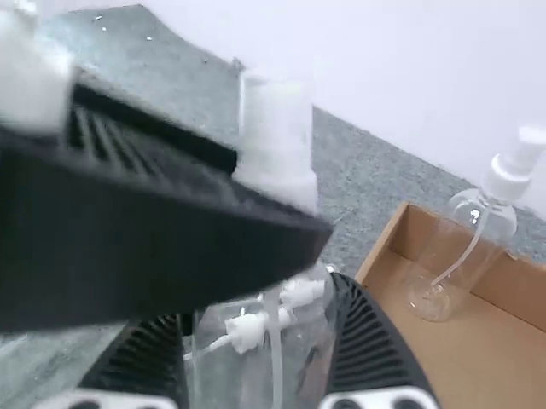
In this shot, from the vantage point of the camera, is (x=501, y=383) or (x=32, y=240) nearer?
(x=32, y=240)

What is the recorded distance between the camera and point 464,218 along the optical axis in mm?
227

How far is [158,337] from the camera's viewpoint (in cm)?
9.0

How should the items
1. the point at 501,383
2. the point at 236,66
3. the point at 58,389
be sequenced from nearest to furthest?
the point at 58,389 < the point at 501,383 < the point at 236,66

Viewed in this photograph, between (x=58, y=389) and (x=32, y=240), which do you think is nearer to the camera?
(x=32, y=240)

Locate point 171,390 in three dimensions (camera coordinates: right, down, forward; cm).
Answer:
(-2.1, 3.6, 7.5)

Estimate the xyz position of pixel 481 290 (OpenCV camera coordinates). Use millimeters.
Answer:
(150, 64, 288)

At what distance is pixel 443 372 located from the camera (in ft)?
0.797

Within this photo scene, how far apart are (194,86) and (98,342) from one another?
337 mm

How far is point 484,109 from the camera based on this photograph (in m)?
0.380

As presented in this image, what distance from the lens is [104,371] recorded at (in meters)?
0.074

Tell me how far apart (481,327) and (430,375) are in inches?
2.45

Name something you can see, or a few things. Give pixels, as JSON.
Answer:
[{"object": "clear bottle", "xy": [294, 327]}]

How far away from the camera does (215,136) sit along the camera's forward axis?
396 millimetres

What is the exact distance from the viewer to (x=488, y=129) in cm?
38.5

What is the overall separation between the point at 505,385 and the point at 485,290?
0.068m

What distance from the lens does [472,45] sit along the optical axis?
1.188 ft

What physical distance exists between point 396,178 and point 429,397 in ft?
1.110
